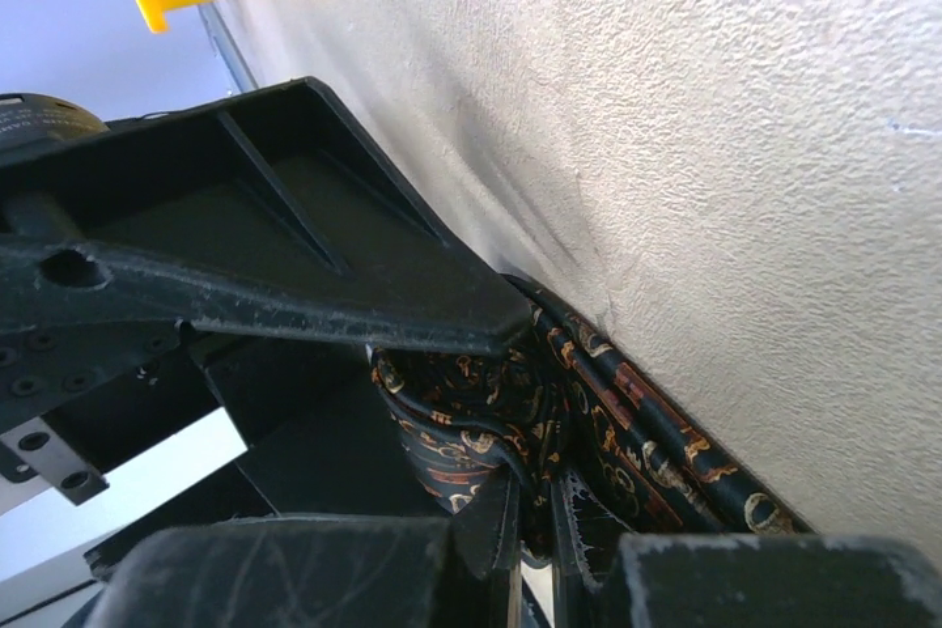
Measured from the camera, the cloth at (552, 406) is 13 cm away.
